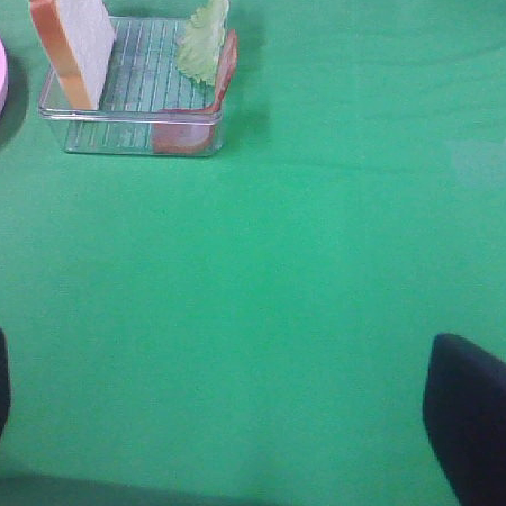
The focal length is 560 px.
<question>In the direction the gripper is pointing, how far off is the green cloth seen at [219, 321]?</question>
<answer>Looks like 213 millimeters.</answer>
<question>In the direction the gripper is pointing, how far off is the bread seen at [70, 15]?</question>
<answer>Looks like 328 millimeters.</answer>
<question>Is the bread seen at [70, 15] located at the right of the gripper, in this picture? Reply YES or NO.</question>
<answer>NO</answer>
